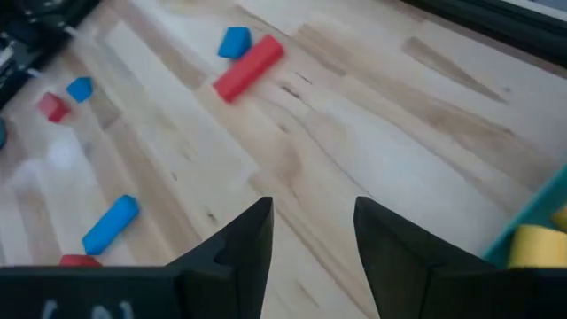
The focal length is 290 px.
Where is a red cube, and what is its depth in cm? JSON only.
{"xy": [75, 258], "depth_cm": 31.9}
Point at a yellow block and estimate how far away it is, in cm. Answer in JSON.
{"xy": [538, 252], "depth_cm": 16.8}
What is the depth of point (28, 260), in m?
0.38
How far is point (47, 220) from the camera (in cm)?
39.4
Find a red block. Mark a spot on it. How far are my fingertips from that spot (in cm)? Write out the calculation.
Where the fingertips would meet: at (315, 211), depth ≈ 10.9 cm
Red block: at (264, 53), depth ≈ 32.8 cm
Forward = object depth - fingertip depth = 32.8 - 10.9 = 21.9 cm
Right of the fingertips ≈ -3.7 cm
Down from the fingertips ≈ -14.3 cm
Distance = sqrt(forward^2 + right^2 + down^2) = sqrt(21.9^2 + (-3.7)^2 + (-14.3)^2) = 26.4 cm
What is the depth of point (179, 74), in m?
0.39
